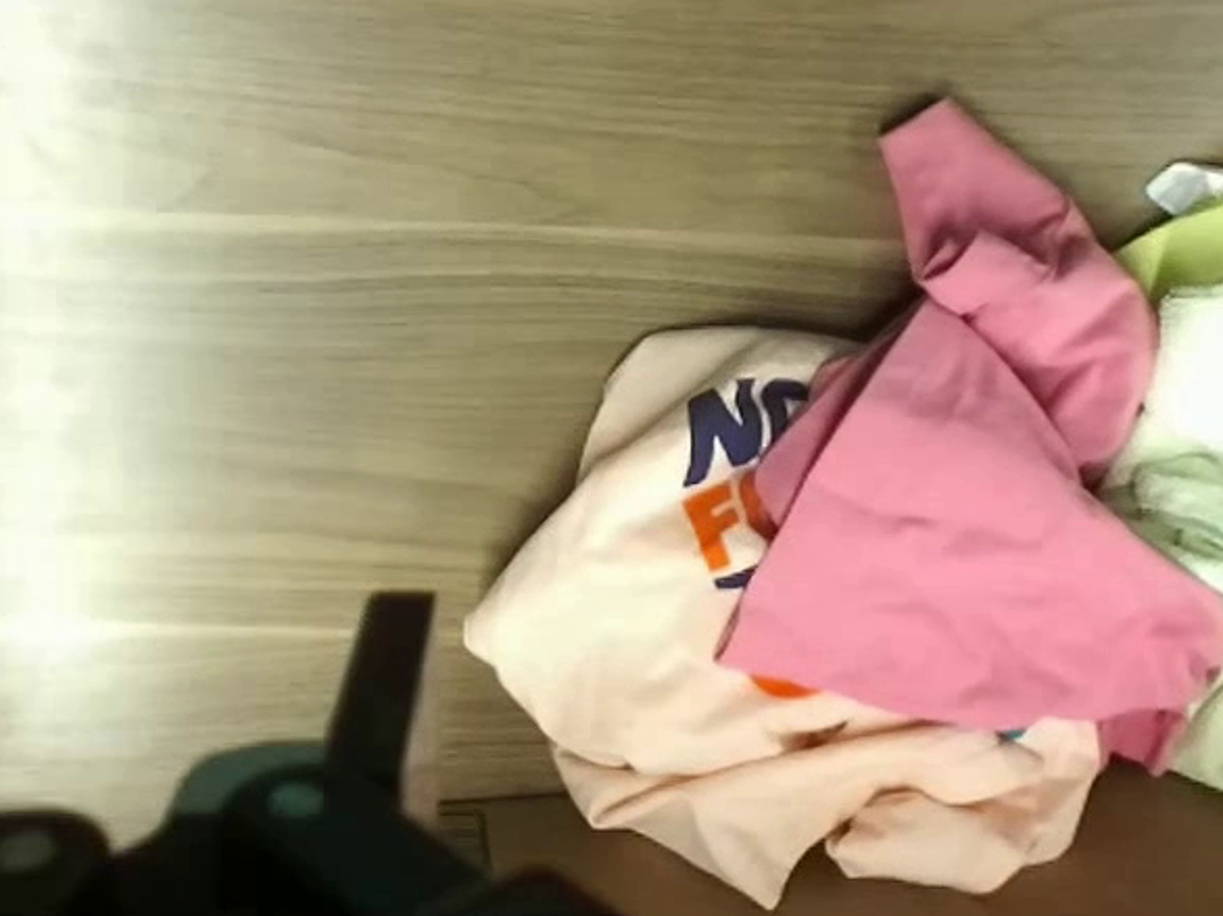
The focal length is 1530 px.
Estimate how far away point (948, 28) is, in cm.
56.3
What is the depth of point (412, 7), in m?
0.54
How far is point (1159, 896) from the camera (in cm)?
62.3
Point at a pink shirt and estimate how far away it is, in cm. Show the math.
Location: (961, 599)
Endpoints: (953, 720), (1089, 229)
Size in pixels = √((1089 - 953)² + (720 - 229)²) = 509 px
Real size ≈ 19.4 cm
Distance = focal length × real size / size in pixels = 1530 × 19.4 / 509 = 58.3 cm
